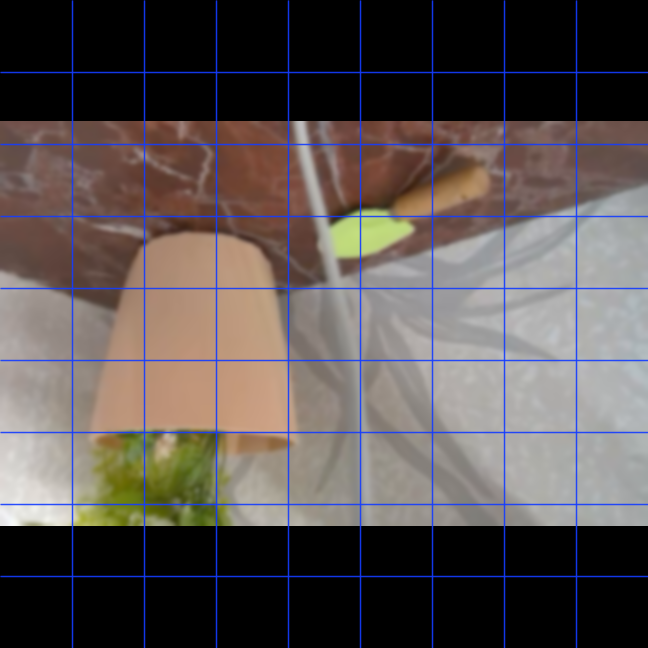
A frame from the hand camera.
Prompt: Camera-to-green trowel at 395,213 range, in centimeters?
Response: 43 cm

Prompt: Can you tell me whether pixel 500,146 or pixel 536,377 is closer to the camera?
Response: pixel 500,146

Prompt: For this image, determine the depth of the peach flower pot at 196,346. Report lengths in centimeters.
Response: 40 cm

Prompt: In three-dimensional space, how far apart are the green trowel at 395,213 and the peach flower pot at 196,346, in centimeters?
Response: 21 cm

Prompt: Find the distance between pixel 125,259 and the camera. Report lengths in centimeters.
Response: 50 cm

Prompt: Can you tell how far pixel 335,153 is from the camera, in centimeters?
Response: 37 cm

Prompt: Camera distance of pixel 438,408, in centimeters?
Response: 58 cm

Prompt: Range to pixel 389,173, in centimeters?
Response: 40 cm

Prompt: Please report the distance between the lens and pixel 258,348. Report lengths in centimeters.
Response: 43 cm

